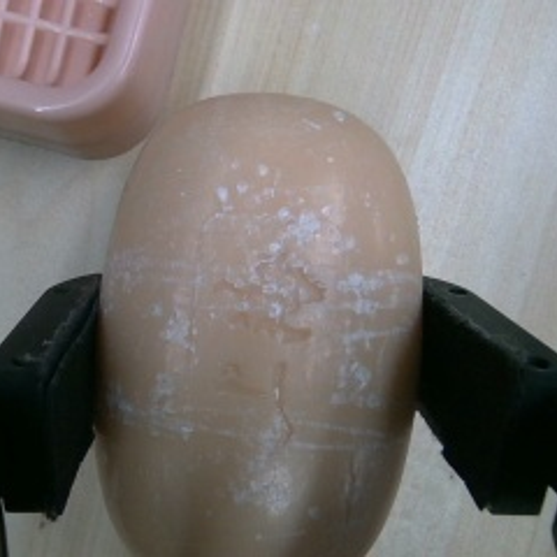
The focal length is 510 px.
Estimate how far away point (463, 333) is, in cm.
7.8
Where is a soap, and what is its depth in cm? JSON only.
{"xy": [263, 314], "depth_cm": 7.2}
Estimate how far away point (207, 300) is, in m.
0.073
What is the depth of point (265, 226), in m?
0.073
